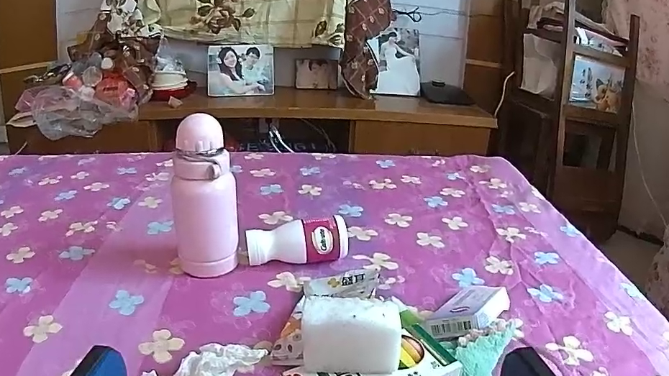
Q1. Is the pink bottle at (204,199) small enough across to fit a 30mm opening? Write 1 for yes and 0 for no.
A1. 0

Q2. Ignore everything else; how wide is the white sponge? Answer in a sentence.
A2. That'd be about 57mm.

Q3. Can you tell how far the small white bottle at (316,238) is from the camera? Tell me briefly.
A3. Close to 477mm.

